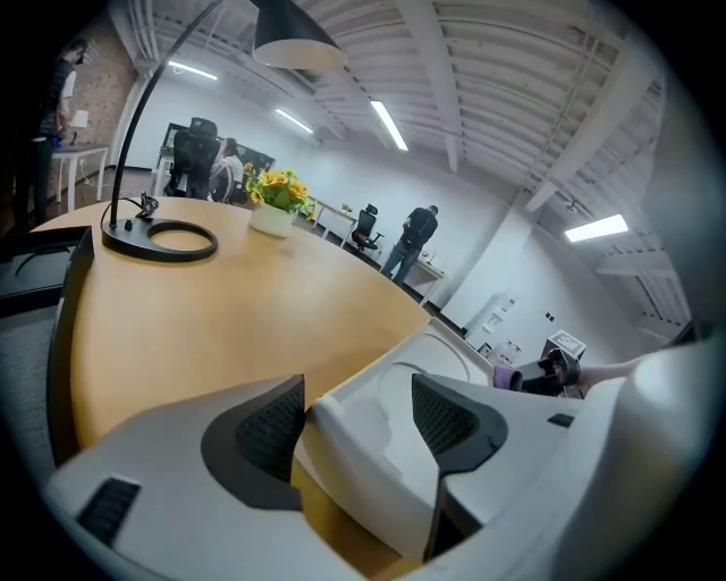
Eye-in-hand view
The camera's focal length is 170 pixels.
pixel 314,328 depth value	0.23 m.
pixel 276,143 depth estimate	3.61 m.
pixel 353,247 compared to pixel 509,242, nearer	Pixel 509,242.
estimated depth of pixel 220,295	0.18 m.
pixel 353,247–pixel 509,242 distance	3.24 m.
est. distance pixel 294,211 to pixel 314,328	0.36 m.
pixel 369,259 depth	3.85 m.
